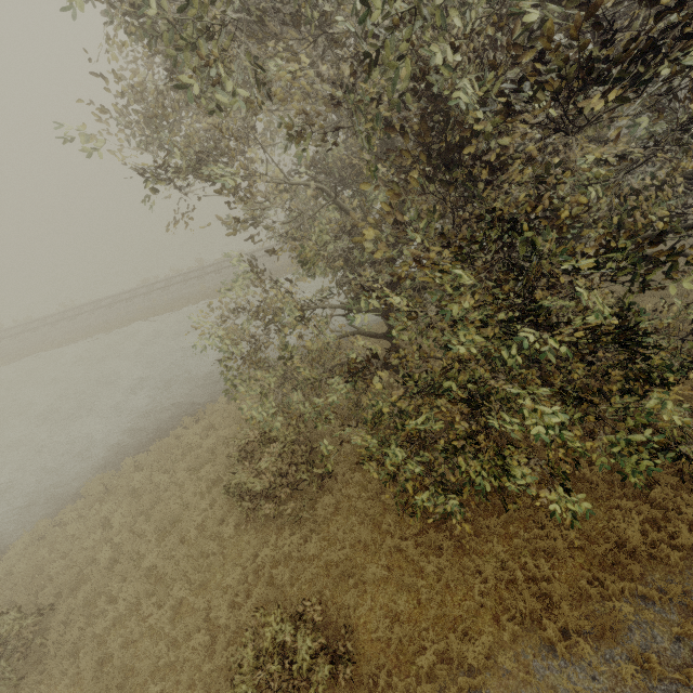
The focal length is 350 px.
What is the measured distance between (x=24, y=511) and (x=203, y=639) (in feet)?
35.2

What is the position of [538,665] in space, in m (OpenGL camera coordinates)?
(4.10, -6.80, -7.39)

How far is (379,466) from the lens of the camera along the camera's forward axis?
28.8ft

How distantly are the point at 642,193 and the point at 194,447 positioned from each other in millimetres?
15499

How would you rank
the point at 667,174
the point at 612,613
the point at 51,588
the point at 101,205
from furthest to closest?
the point at 101,205 → the point at 51,588 → the point at 612,613 → the point at 667,174

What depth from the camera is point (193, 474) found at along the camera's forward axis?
44.0ft

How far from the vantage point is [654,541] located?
861 cm

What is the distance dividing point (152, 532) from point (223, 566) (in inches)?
123

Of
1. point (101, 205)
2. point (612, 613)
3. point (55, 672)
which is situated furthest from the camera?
point (101, 205)

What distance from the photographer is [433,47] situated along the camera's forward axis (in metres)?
3.37

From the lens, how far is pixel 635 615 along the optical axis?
7672 mm

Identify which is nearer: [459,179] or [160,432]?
[459,179]

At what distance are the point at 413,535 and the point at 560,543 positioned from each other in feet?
12.2

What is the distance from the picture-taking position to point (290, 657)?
7.05 m

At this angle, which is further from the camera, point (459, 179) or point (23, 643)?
point (23, 643)

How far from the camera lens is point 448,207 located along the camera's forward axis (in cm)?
529

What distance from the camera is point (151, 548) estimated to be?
437 inches

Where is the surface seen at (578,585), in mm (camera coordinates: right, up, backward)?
(5551, -5706, -8281)

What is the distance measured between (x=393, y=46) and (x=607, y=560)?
11.1 meters

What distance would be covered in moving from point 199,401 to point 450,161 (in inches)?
619

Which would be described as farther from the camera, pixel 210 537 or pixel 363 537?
pixel 210 537
